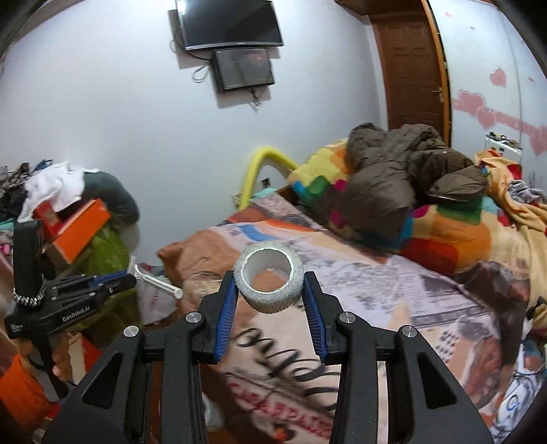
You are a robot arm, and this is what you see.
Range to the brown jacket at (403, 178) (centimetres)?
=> 42.9
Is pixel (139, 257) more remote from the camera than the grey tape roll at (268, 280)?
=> Yep
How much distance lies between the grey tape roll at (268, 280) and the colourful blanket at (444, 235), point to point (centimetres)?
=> 45.7
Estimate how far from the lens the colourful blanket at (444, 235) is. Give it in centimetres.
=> 38.4
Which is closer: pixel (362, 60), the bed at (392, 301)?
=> bed at (392, 301)
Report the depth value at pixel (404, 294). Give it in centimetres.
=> 34.6
